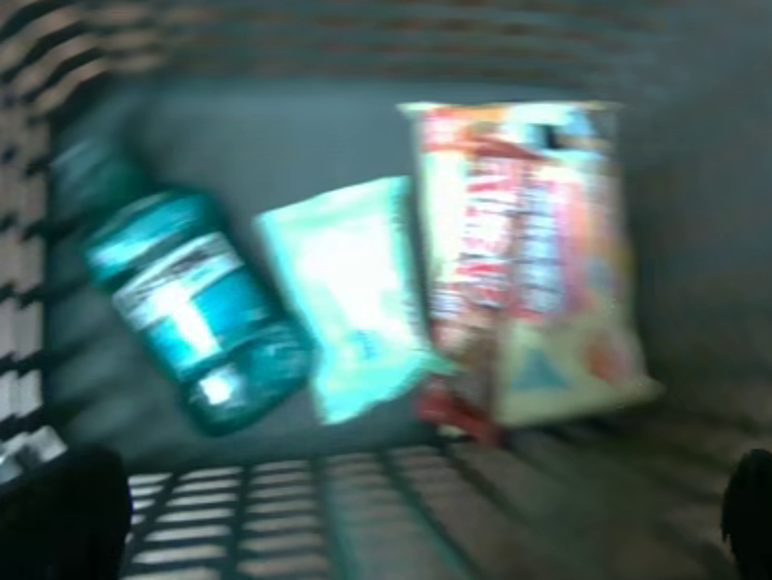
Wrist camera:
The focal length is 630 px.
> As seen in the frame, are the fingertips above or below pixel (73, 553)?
above
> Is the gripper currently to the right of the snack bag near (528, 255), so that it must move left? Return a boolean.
false
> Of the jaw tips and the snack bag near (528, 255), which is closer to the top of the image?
the snack bag near (528, 255)
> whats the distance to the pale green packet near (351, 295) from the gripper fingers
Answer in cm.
27.6 centimetres
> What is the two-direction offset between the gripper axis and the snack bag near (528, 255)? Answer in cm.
right by 6.4 centimetres; down by 9.1 centimetres
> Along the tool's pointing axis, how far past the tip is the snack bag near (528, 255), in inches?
10.8 inches
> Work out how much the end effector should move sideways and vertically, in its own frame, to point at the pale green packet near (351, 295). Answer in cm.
left by 4.2 centimetres; down by 10.6 centimetres
